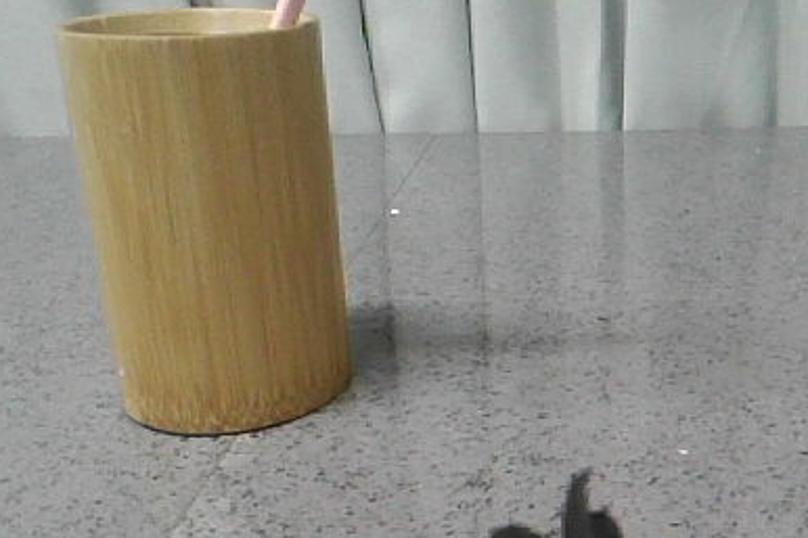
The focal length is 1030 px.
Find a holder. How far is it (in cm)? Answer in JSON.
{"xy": [210, 218], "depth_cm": 31.8}
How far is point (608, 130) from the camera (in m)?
0.763
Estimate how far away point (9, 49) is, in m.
0.763
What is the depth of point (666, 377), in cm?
37.7
